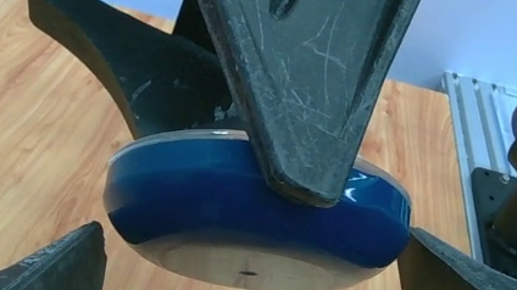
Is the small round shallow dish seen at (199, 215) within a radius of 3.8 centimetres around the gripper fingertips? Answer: No
